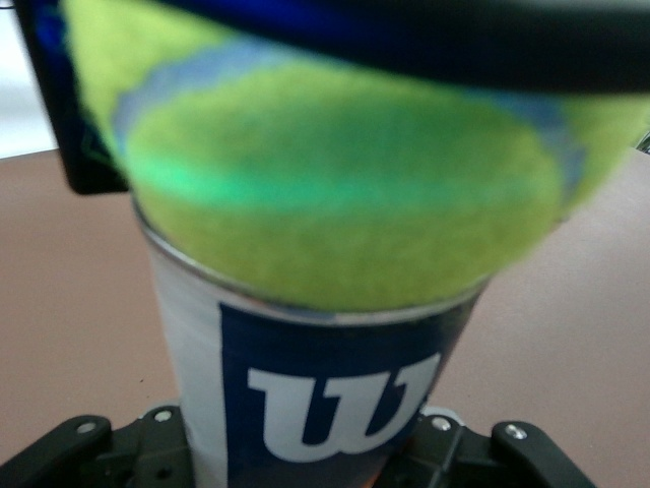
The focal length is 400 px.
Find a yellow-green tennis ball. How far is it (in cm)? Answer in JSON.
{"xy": [335, 185], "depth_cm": 4.6}
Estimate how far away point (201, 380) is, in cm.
6.9
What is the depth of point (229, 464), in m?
0.084
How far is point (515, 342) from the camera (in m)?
0.349
